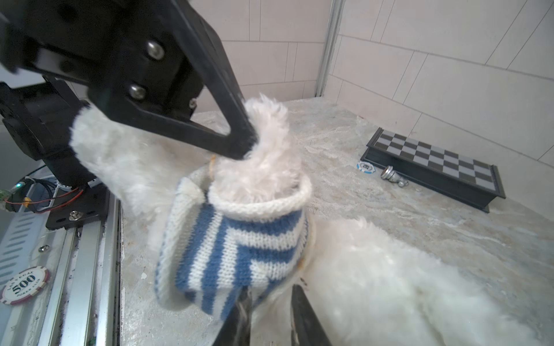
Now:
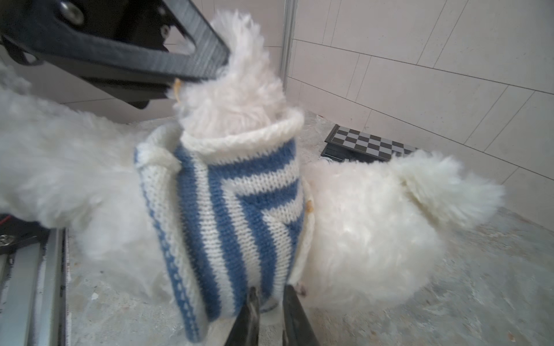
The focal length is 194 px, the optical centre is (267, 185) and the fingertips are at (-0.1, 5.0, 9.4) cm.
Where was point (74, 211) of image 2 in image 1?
[147, 213]
